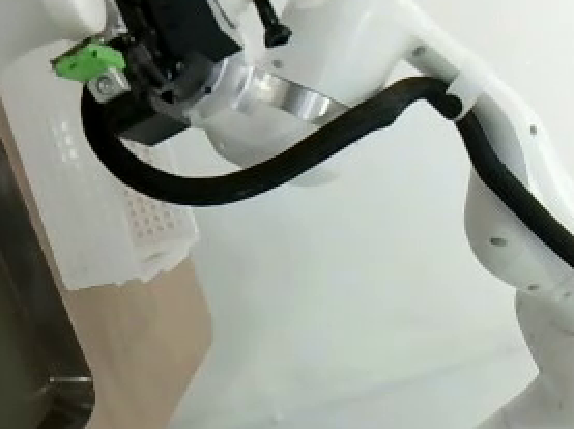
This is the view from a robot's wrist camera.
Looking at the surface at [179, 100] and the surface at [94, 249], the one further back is the surface at [94, 249].
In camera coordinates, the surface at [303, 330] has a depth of 178 cm.
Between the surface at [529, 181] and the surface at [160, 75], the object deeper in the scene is the surface at [529, 181].
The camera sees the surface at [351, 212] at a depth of 168 cm.
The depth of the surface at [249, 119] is 48 cm.
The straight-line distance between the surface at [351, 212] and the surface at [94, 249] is 108 cm.
